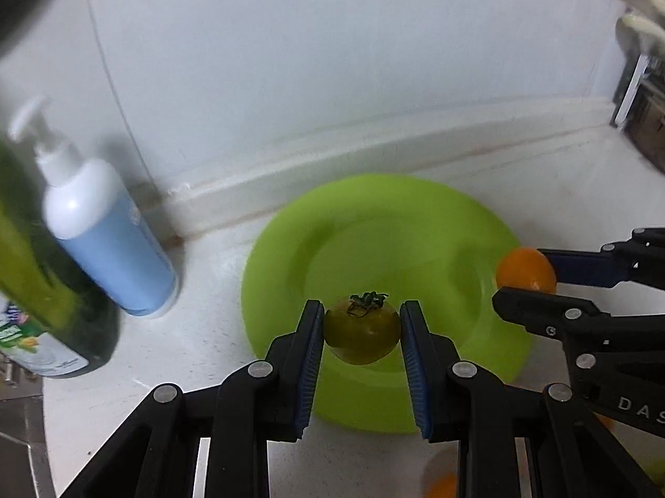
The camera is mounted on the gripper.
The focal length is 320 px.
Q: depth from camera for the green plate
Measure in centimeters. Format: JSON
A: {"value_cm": 26.9}
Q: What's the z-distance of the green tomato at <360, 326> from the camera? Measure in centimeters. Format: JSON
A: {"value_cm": 10.6}
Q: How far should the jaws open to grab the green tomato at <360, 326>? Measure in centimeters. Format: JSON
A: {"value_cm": 2.7}
